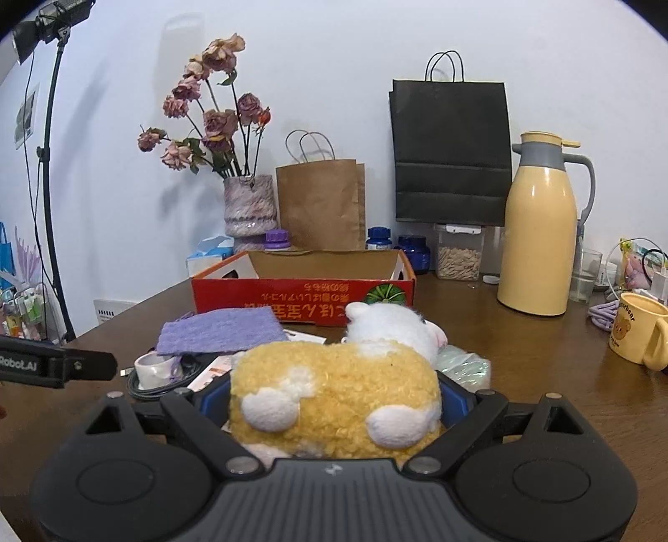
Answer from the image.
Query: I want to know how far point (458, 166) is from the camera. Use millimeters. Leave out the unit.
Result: 561
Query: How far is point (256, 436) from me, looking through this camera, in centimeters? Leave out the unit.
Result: 9.4
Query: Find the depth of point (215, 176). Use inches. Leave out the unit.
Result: 31.4
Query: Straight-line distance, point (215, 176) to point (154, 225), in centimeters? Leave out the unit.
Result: 29.7
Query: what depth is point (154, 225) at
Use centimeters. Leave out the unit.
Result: 89.3
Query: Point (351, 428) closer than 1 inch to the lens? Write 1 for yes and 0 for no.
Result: 0
